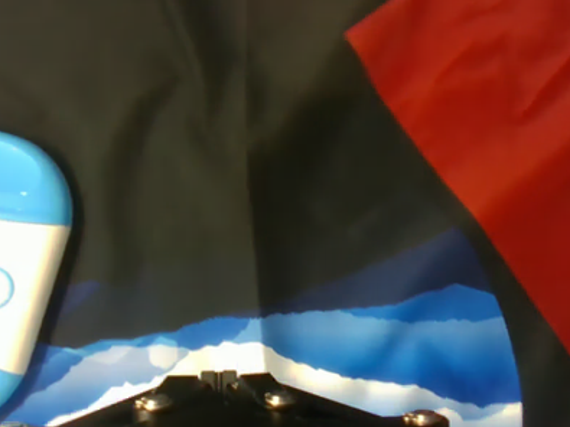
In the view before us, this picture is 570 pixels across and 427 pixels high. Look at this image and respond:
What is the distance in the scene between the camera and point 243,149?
398 millimetres

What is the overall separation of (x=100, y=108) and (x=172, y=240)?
0.303 feet

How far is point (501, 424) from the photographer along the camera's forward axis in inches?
16.04

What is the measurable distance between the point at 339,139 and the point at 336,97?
0.085ft

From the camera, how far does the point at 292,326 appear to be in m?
0.398

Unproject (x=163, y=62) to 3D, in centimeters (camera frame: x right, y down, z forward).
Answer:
(-7.5, -9.3, 39.7)

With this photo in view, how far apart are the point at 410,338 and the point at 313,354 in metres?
0.059

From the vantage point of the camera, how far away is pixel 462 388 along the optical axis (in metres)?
0.406

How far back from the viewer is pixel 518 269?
41.0 cm

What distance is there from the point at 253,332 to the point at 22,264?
0.141 meters

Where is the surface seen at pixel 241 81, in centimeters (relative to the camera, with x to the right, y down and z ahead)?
(-2.7, -8.2, 40.0)

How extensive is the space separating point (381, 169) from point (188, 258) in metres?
0.130

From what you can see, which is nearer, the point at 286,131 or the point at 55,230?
the point at 55,230

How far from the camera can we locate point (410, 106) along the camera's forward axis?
0.408 meters

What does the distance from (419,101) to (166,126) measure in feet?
0.512

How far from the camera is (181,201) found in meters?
0.394

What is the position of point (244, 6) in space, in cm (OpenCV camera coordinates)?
(-2.5, -12.8, 40.1)

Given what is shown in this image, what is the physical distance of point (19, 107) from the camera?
1.276 feet

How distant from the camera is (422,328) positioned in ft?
1.327
